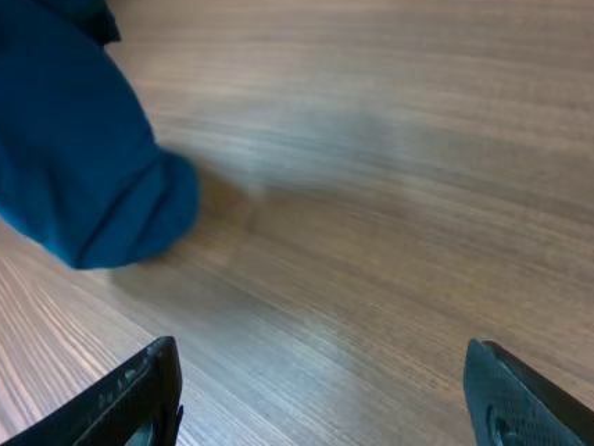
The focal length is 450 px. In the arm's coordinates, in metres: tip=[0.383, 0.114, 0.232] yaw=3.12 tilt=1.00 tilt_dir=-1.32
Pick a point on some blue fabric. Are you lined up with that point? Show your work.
Blue fabric: at (18, 110)
Spot straight below the gripper: (478, 422)
Offset right in the picture ~ -0.273 m
Offset up in the picture ~ 0.197 m
Picture right, in the arm's axes = (cos(yaw), sin(yaw)) = (cos(3.12), sin(3.12)) = (-1.000, 0.022)
Picture up, in the arm's axes = (-sin(yaw), cos(yaw)) = (-0.022, -1.000)
Move = offset right * picture right + offset up * picture up = -0.273 * (-1.000, 0.022) + 0.197 * (-0.022, -1.000) = (0.269, -0.203) m
Target = tip + move = (0.383, 0.114) + (0.269, -0.203) = (0.652, -0.089) m
Distance to move = sqrt(0.269**2 + (-0.203)**2) = 0.337 m
Lined up (within 0.02 m)? 0.337 >= 0.02, so no
